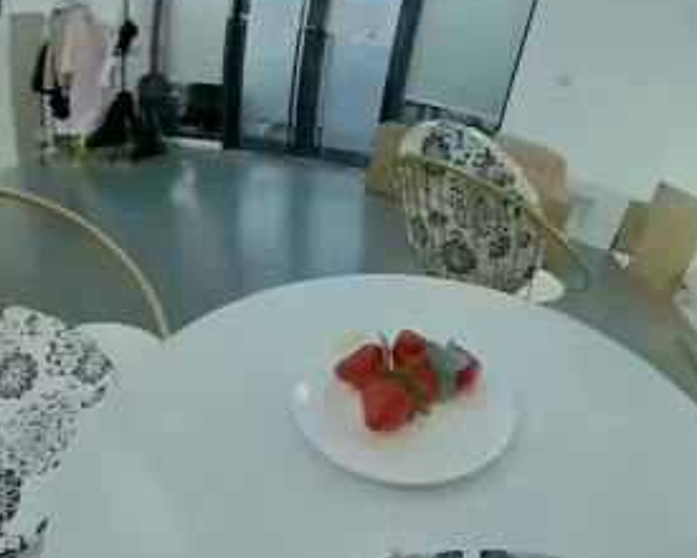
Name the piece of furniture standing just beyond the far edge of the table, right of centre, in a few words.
a chair with patterned cushion
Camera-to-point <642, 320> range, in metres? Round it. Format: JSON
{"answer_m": 1.97}
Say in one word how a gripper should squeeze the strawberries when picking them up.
Gently
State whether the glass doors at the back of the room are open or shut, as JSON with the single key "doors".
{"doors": "shut"}
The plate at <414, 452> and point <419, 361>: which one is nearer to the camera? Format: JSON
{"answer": "plate at <414, 452>"}
